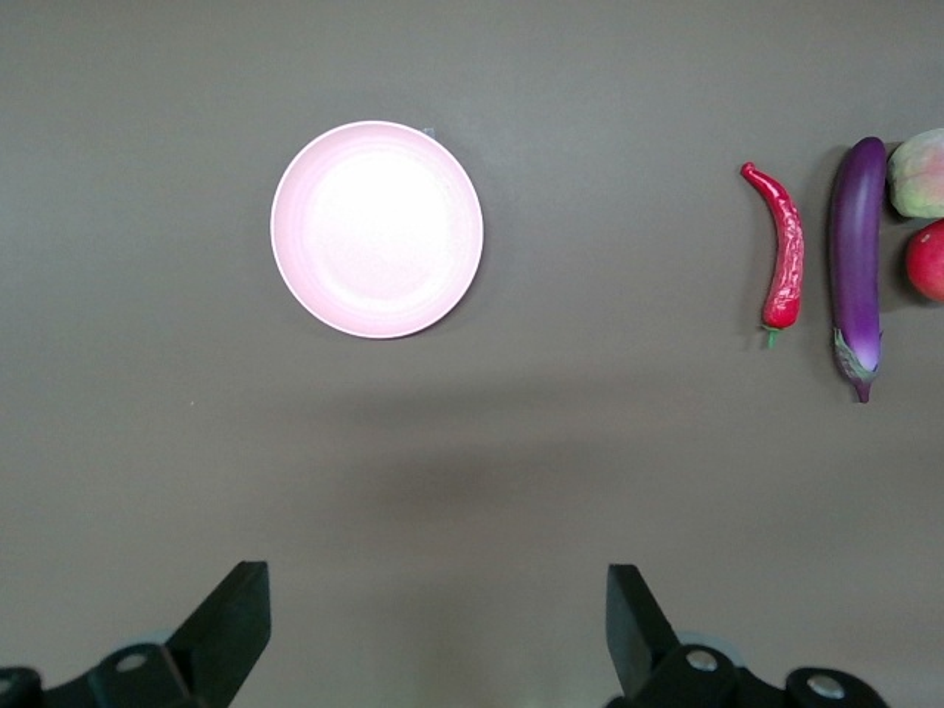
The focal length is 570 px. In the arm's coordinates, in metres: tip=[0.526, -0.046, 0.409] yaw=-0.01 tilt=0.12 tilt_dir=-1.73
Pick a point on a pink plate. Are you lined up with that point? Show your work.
Pink plate: at (375, 207)
Where the gripper would land: (473, 339)
Offset right in the picture ~ -0.089 m
Offset up in the picture ~ 0.129 m
Picture right, in the arm's axes = (cos(yaw), sin(yaw)) = (cos(-0.01), sin(-0.01)) = (1.000, -0.010)
Picture up, in the arm's axes = (-sin(yaw), cos(yaw)) = (0.010, 1.000)
Move = offset right * picture right + offset up * picture up = -0.089 * (1.000, -0.010) + 0.129 * (0.010, 1.000) = (-0.088, 0.130) m
New position = tip + move = (0.526, -0.046) + (-0.088, 0.130) = (0.438, 0.084) m
Length of the move = sqrt((-0.088)**2 + 0.130**2) = 0.157 m
Lined up (within 0.02 m)? 0.157 >= 0.02, so no
